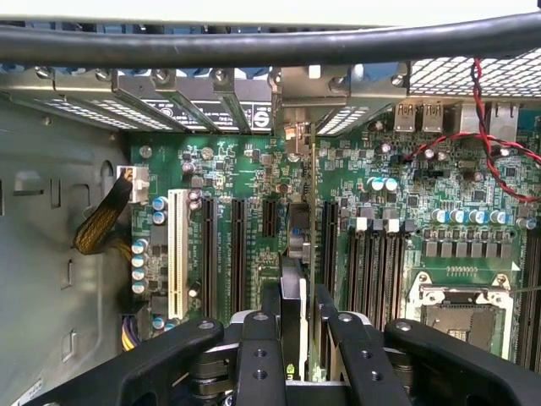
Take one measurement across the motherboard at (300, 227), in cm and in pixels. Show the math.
True span ≈ 27.4 cm
Edges: (131, 218), (526, 240)
Apparent span = sqrt((526 - 131)^2 + (240 - 218)^2) = 396 px
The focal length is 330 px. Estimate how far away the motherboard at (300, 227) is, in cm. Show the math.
Depth = focal length * true span / apparent span = 330 * 27.4 / 396 = 22.8 cm
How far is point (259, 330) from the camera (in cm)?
10.3
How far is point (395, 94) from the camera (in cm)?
11.5
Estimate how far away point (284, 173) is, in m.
0.227
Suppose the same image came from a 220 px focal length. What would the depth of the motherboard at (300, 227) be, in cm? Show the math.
Depth = focal length * true span / apparent span = 220 * 27.4 / 396 = 15.2 cm
